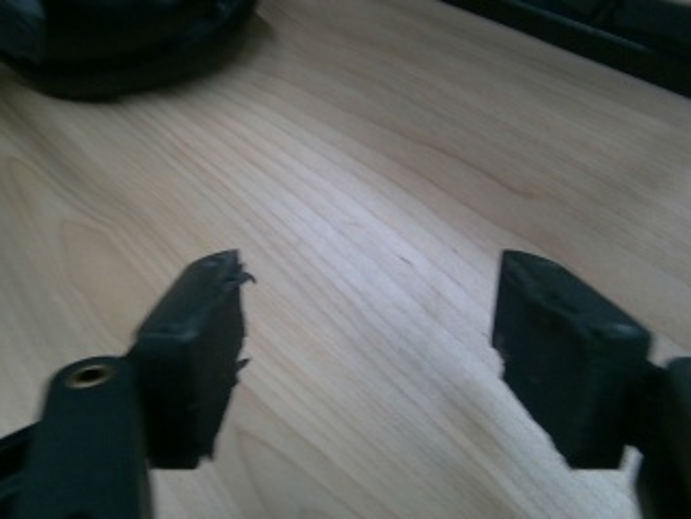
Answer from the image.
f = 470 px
Query: Out of the point at (x=91, y=161) and the point at (x=454, y=150), which one is the farther away?
Result: Comparing how far the point at (x=91, y=161) and the point at (x=454, y=150) are from the camera, the farther is the point at (x=91, y=161).
Query: Is it the point at (x=577, y=457) or the point at (x=568, y=485) that's closer to the camera?
Result: In the comparison between the point at (x=577, y=457) and the point at (x=568, y=485), the closer to the camera is the point at (x=577, y=457).
Query: Please give distance of the point at (x=290, y=310) from the point at (x=577, y=457). Round it.
Result: A string stretched from the point at (x=290, y=310) to the point at (x=577, y=457) would measure 11 cm.
Query: Which is closer to the camera if you compare the point at (x=266, y=143) and the point at (x=290, y=310)?
Result: Between the point at (x=266, y=143) and the point at (x=290, y=310), the lens is nearest to the point at (x=290, y=310).
